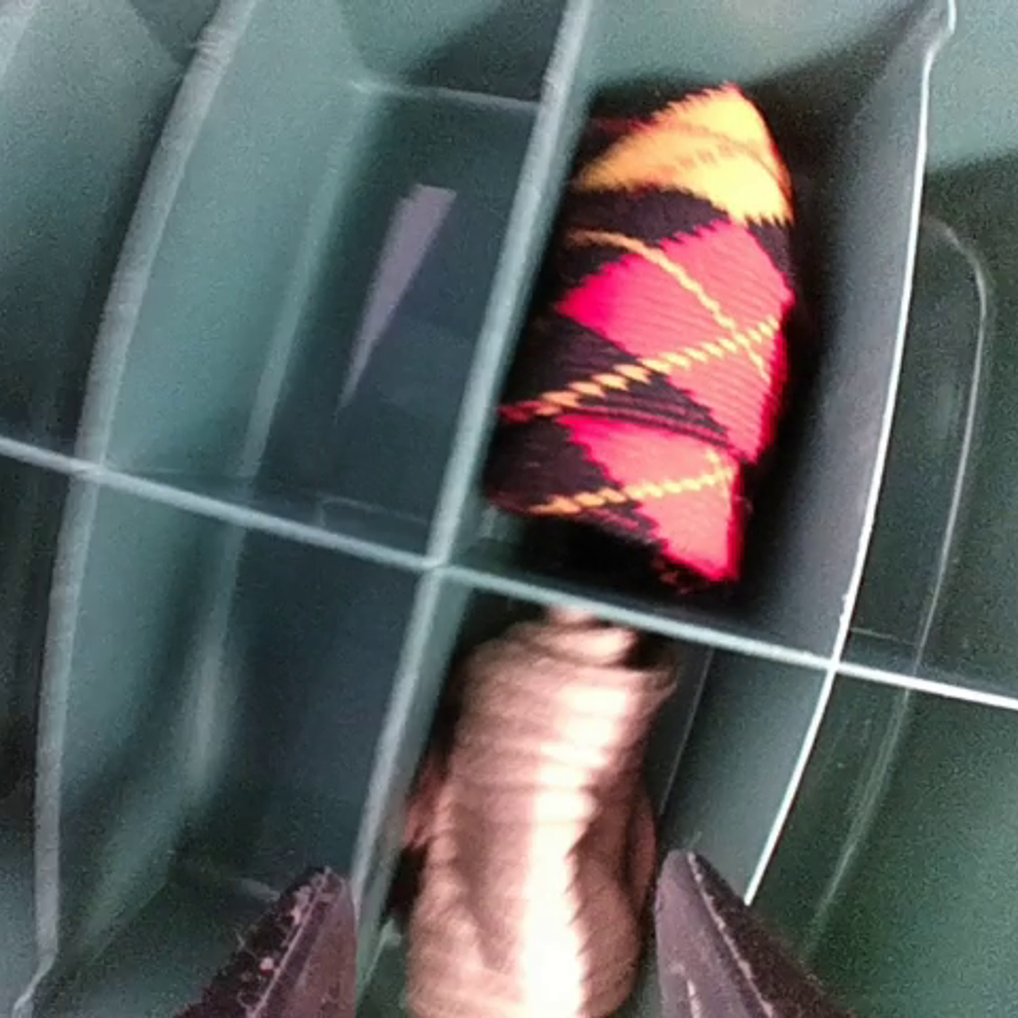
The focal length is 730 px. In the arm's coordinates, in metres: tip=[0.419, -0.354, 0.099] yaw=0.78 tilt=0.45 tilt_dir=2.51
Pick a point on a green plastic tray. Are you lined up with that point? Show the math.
Green plastic tray: pixel (183, 274)
Spot straight below the gripper: (519, 810)
Gap right in the image ≈ -0.056 m
Gap up in the image ≈ 0.097 m
Image right, in the arm's axes = (cos(yaw), sin(yaw)) = (cos(0.78), sin(0.78)) = (0.711, 0.703)
Image up, in the arm's axes = (-sin(yaw), cos(yaw)) = (-0.703, 0.711)
Move = gap right * image right + gap up * image up = -0.056 * (0.711, 0.703) + 0.097 * (-0.703, 0.711) = (-0.108, 0.030) m
Target = tip + move = (0.419, -0.354) + (-0.108, 0.030) = (0.311, -0.324) m
Distance to move = sqrt((-0.108)^2 + 0.030^2) = 0.112 m
Lined up (within 0.02 m)? 0.112 >= 0.02, so no
